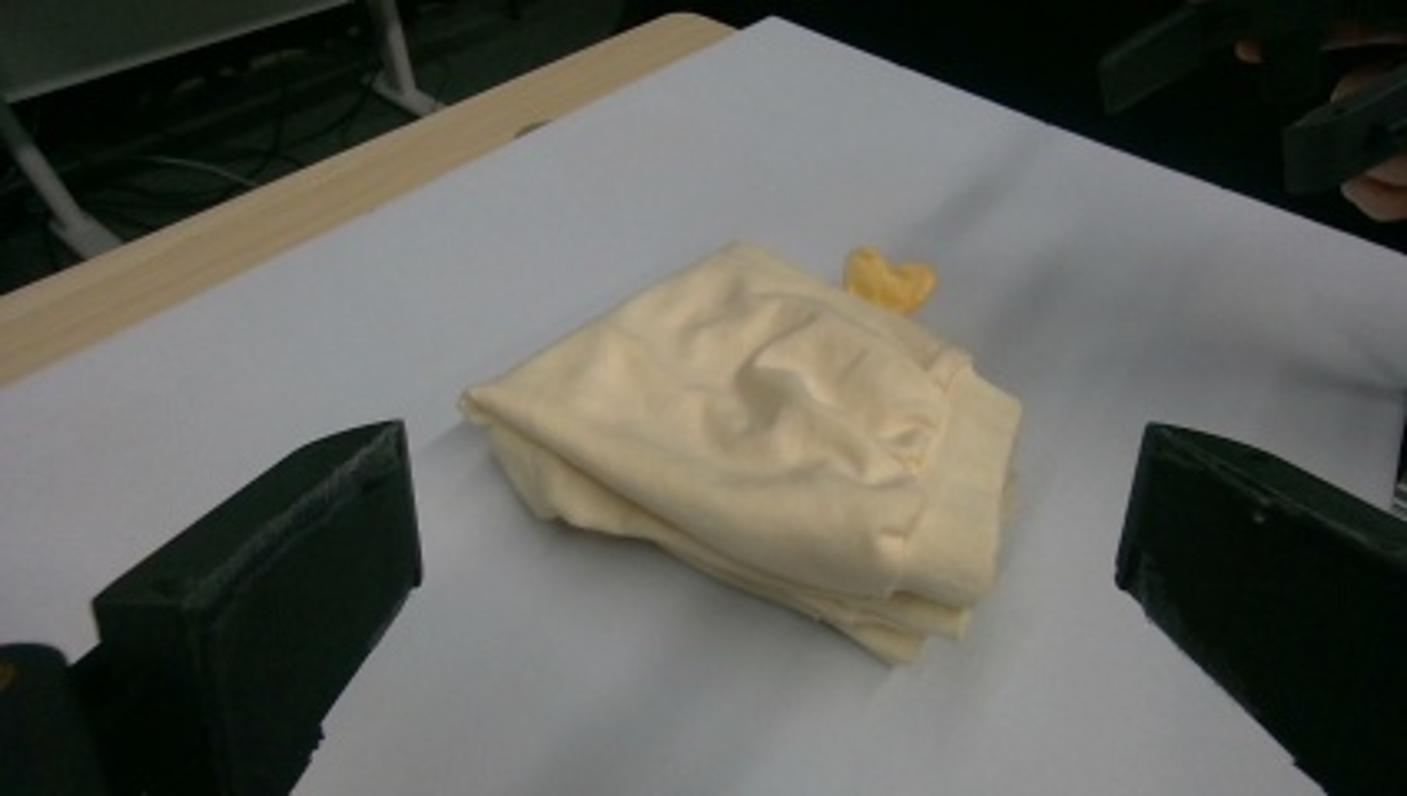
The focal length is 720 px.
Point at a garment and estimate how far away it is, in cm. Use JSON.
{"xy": [771, 432], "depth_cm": 25.7}
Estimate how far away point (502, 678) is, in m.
0.250
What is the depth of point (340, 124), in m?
1.686
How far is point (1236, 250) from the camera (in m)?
0.441
